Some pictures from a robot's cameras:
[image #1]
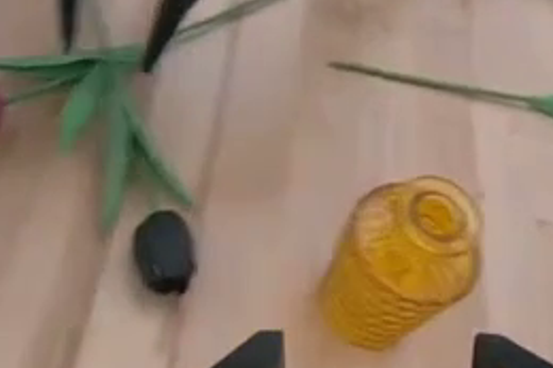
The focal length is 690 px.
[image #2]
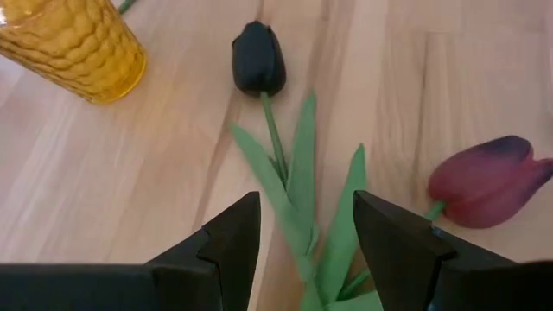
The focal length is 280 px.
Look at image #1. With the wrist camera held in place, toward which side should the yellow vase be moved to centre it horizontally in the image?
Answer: left
